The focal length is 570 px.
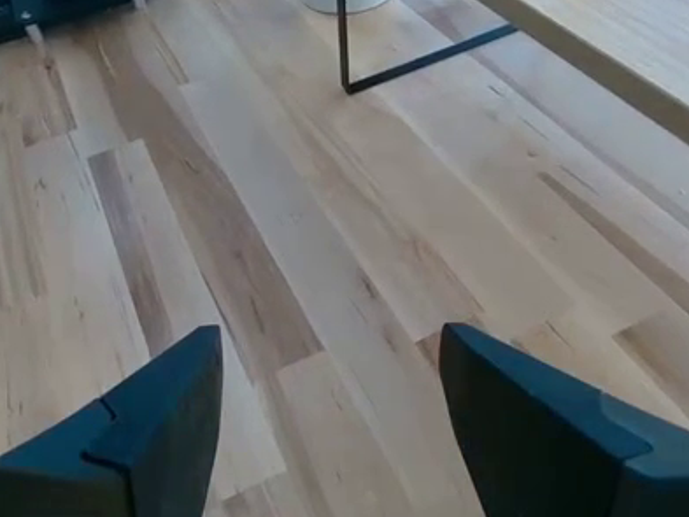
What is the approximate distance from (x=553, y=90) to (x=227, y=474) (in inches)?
13.65

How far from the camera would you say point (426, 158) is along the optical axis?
0.395 metres

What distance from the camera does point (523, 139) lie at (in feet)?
1.312

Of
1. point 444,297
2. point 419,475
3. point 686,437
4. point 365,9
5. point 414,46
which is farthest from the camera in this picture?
point 365,9

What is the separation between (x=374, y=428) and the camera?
0.919 feet

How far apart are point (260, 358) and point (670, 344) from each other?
0.210 m

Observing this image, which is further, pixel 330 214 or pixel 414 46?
pixel 414 46

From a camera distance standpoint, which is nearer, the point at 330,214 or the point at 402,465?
the point at 402,465

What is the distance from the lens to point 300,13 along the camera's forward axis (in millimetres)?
524

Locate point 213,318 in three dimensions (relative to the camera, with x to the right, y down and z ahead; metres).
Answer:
(-0.076, 0.034, 0.320)

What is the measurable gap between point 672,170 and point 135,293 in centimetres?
34.2

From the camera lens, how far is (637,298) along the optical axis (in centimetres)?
32.2

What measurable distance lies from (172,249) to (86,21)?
0.328 meters

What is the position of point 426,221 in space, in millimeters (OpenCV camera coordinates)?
(50, -23, 359)

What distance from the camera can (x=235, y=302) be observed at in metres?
0.326

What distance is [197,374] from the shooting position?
0.081m

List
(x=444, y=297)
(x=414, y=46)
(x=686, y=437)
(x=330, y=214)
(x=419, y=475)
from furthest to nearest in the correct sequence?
(x=414, y=46) → (x=330, y=214) → (x=444, y=297) → (x=419, y=475) → (x=686, y=437)

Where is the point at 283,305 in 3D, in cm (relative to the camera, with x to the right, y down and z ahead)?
(-3.6, 2.7, 32.3)

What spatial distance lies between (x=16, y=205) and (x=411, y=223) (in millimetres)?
277

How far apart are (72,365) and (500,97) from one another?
34.4 centimetres

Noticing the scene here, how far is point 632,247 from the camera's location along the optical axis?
0.342m

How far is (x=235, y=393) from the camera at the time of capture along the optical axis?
29.1 cm
